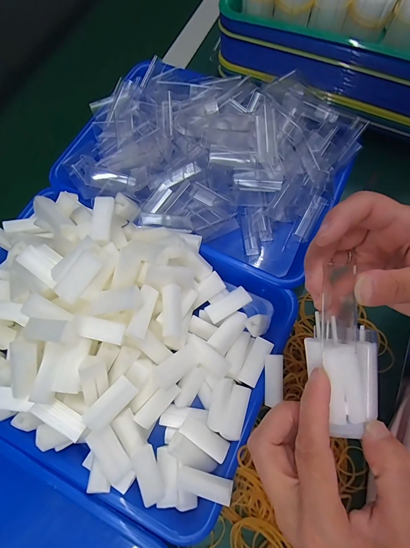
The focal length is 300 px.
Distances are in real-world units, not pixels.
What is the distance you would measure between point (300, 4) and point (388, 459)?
1.380 feet

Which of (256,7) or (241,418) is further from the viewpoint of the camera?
(256,7)

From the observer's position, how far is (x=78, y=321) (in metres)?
0.259

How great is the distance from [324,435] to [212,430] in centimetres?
13.5

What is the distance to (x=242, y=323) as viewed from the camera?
0.292 m

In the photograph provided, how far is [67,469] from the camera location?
264 millimetres

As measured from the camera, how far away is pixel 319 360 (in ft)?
0.604

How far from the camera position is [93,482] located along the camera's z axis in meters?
0.247

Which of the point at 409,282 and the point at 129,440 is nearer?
the point at 409,282

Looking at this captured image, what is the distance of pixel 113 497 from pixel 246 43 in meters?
0.492

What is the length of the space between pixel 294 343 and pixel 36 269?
0.257 m

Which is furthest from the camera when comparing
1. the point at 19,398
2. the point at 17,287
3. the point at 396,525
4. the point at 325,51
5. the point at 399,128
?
the point at 399,128

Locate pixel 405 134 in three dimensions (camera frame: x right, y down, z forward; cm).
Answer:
(24.8, -17.2, 37.6)

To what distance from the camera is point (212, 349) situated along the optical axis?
28.5 cm

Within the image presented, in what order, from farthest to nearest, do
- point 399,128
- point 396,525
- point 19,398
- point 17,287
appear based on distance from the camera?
point 399,128 → point 17,287 → point 19,398 → point 396,525

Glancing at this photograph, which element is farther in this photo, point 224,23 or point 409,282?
point 224,23

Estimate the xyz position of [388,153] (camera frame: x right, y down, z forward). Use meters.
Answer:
(0.245, -0.160, 0.406)

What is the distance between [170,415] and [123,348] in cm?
8.1

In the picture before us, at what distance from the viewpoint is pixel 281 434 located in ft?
0.610

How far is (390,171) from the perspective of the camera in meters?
0.425

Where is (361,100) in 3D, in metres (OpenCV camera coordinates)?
(0.187, -0.207, 0.364)

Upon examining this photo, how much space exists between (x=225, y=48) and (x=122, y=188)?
232 mm

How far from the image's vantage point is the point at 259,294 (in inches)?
13.29
